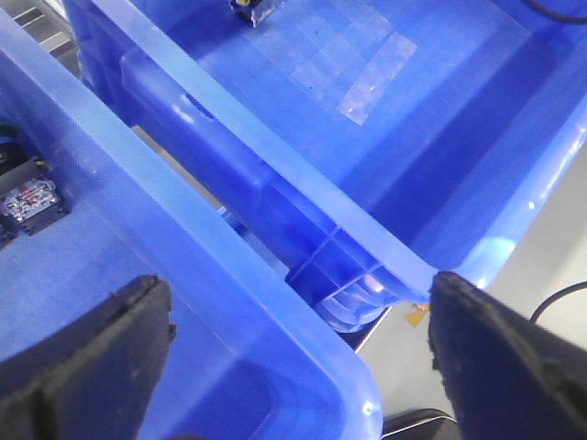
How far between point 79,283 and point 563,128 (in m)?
0.34

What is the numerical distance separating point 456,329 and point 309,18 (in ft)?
1.47

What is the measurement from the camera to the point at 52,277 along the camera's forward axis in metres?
0.34

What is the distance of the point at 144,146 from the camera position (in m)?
0.23

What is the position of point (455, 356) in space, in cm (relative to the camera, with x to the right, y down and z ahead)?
(3.6, 3.4, 10.1)

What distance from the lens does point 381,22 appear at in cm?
50.4

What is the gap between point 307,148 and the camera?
0.43 m

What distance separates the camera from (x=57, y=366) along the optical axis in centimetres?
7.1

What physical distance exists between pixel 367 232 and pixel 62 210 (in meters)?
0.25

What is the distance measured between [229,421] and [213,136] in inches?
8.40

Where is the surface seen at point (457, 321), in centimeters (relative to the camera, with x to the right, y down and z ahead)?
(3.5, 2.6, 9.9)

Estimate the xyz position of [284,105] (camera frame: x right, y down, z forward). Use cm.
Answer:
(-0.9, -9.4, 44.2)

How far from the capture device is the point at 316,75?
1.517 feet

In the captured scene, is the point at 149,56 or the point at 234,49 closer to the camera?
the point at 149,56

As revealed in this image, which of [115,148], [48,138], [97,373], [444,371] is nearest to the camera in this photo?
[97,373]

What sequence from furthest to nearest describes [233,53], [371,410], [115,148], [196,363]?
1. [233,53]
2. [196,363]
3. [115,148]
4. [371,410]

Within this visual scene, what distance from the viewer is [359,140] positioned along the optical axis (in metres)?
0.45

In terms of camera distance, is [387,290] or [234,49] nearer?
[387,290]

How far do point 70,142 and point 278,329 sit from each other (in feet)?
0.52

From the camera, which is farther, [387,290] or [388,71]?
[388,71]

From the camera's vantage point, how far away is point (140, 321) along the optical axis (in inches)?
3.83

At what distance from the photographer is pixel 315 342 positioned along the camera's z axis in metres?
0.20

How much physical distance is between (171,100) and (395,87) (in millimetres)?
294
